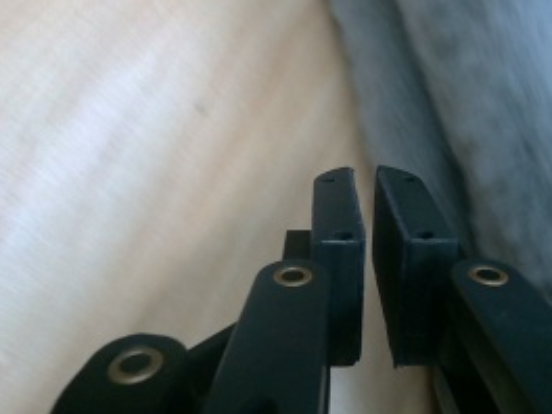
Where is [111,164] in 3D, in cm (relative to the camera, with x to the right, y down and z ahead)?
(-4.3, -1.1, 12.8)

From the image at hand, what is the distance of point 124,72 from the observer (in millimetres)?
139

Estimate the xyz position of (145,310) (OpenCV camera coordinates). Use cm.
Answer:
(-3.2, 2.6, 11.7)

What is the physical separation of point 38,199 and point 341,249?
3.21 inches

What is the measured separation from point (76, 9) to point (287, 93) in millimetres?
66

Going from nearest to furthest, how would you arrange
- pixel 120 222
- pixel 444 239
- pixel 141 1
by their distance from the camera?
pixel 444 239, pixel 120 222, pixel 141 1

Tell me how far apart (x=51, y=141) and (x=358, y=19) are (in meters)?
0.107

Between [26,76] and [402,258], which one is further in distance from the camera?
[26,76]

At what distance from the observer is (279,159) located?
0.140 m

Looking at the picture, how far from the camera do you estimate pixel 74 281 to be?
4.57 inches

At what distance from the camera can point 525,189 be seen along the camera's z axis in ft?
0.358

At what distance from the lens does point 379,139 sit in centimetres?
14.7

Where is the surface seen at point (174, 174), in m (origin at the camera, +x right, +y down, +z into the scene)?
(-0.028, -0.009, 0.131)

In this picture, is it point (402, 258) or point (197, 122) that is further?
point (197, 122)

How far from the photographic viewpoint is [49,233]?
11.9 centimetres

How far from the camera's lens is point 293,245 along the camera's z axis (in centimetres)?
9.7

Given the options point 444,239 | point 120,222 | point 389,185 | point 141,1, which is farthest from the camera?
point 141,1

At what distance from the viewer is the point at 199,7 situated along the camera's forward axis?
0.501 ft

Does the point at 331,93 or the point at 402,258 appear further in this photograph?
the point at 331,93

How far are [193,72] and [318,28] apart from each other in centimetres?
5.0

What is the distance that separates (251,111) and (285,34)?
0.034 metres

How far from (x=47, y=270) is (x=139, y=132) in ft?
0.142

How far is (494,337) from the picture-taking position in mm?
57
